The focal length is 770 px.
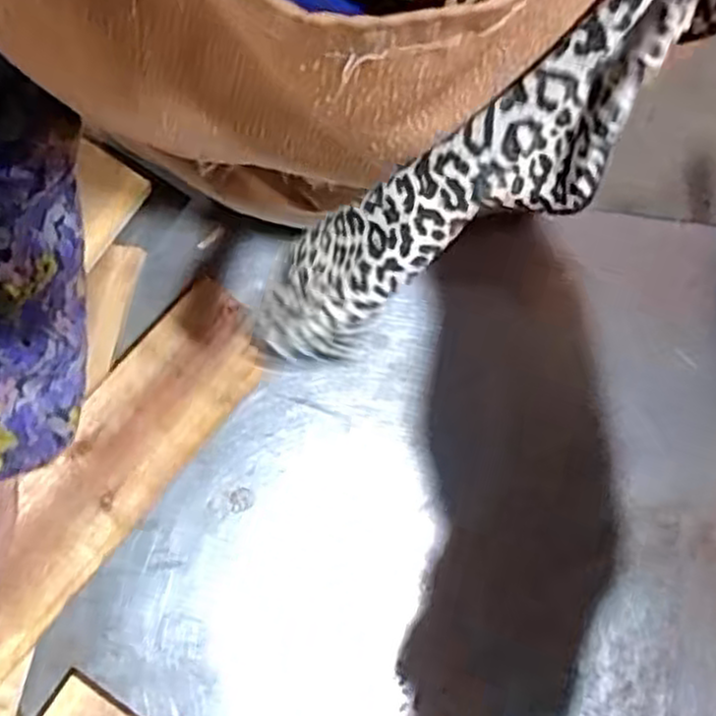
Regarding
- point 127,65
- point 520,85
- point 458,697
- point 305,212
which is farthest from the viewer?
point 458,697

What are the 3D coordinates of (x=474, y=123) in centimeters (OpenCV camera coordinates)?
(3.0, -6.4, 21.3)

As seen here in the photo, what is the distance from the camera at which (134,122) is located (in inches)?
10.66

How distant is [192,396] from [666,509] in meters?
0.340

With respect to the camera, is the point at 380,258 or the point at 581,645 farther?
the point at 581,645

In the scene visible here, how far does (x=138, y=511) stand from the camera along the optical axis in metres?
0.480

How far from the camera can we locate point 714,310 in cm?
61.0

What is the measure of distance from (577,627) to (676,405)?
179 mm

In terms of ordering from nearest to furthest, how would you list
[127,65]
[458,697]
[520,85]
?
[520,85]
[127,65]
[458,697]

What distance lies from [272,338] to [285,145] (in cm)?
6.8

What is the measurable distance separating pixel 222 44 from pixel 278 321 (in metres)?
0.091

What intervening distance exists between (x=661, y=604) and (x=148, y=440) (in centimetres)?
36.1

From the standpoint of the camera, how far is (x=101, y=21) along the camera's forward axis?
0.221 metres

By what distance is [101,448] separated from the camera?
0.486 meters

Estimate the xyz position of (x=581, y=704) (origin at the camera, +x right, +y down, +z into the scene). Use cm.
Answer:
(14.1, 22.5, 52.9)

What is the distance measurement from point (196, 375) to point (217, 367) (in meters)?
0.015

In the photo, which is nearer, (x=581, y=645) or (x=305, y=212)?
(x=305, y=212)

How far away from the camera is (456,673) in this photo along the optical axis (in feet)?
1.763

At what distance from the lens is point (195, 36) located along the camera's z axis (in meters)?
0.228

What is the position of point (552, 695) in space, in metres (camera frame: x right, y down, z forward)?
(0.121, 0.217, 0.521)

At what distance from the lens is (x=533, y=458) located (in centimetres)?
56.5

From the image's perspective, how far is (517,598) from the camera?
54.5 centimetres

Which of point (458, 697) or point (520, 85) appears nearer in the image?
point (520, 85)
